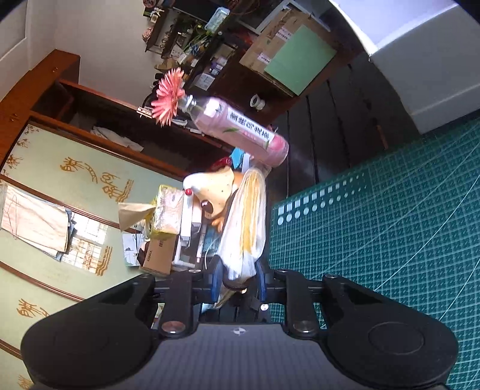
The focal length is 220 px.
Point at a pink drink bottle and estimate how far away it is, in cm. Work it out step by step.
Location: (240, 129)
Edge pixels: (224, 142), (242, 113)
Size in pixels = sqrt((242 - 224)^2 + (142 - 113)^2) = 34 px
Real size: about 5.9 cm
Depth = focal length * real size / size in pixels = 220 * 5.9 / 34 = 38.2 cm
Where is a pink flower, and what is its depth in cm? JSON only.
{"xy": [168, 99], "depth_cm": 32.9}
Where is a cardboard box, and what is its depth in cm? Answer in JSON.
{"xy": [279, 39], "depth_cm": 116.9}
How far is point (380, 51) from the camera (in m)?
0.11
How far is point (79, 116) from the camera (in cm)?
240.7
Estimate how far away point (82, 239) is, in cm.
143.8
